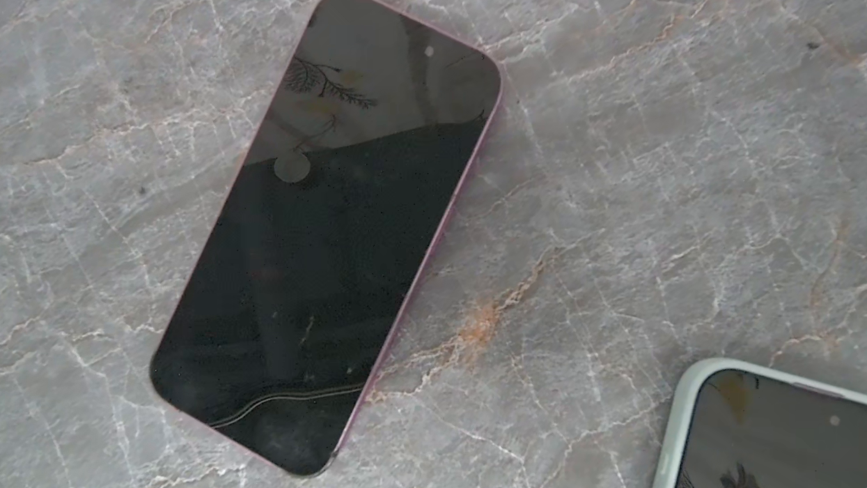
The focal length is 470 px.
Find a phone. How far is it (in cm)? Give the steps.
Location: (354, 168)
Edges: (230, 437), (421, 22)
Size in the image = sqrt((421 - 230)^2 + (437 - 22)^2) = 457 px
True size ≈ 14.6 cm
Distance = focal length * true size / size in the image = 470 * 14.6 / 457 = 15.0 cm
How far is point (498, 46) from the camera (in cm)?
16.8
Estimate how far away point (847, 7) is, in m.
0.16
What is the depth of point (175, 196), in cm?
17.1
